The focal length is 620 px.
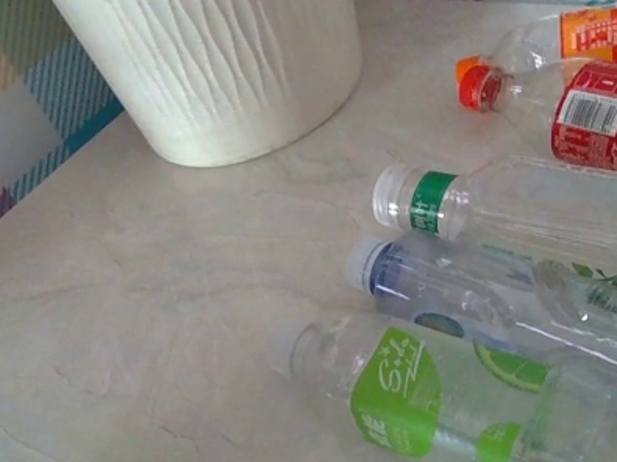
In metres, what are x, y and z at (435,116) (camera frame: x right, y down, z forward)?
(0.096, -0.088, 0.498)

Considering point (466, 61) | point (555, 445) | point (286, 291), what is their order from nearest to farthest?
1. point (555, 445)
2. point (286, 291)
3. point (466, 61)

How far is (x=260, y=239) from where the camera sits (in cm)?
45.5

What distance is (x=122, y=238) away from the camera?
50.5cm

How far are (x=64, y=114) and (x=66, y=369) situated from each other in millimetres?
369

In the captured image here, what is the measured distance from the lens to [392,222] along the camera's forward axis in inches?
15.50

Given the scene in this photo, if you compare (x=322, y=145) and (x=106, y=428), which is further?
(x=322, y=145)

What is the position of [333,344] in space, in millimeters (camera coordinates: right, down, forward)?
(12, 56, 302)

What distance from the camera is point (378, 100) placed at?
1.753ft

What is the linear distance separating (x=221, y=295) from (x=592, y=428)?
0.801 ft

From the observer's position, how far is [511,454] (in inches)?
9.54

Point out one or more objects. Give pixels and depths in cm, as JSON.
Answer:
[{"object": "green-labelled bottle", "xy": [431, 409], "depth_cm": 26.2}]

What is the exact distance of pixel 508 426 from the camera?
24.9 cm

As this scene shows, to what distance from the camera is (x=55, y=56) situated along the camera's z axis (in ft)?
2.161

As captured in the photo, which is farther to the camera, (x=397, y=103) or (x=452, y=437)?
(x=397, y=103)

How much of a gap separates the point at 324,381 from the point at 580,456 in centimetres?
11.1

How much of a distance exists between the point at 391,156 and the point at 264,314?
0.162 metres

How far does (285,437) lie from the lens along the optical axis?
33.4 centimetres
